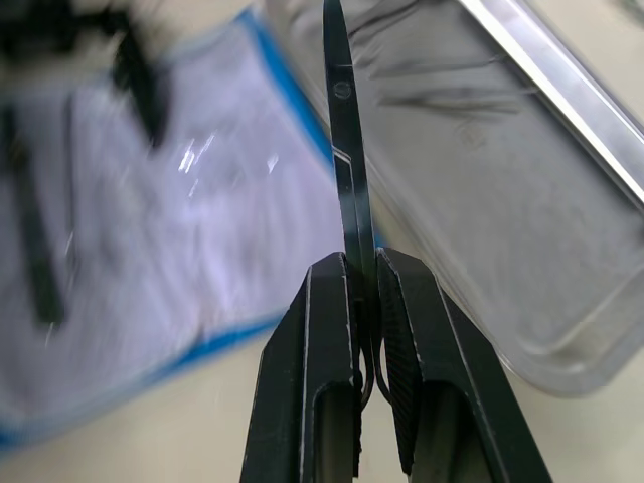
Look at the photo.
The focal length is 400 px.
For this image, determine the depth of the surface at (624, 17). 326 mm.
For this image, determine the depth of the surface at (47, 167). 195 mm.
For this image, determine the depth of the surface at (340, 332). 65 mm.
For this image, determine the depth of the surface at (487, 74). 284 mm.
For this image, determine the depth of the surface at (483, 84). 281 mm.
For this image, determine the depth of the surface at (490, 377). 60 mm.
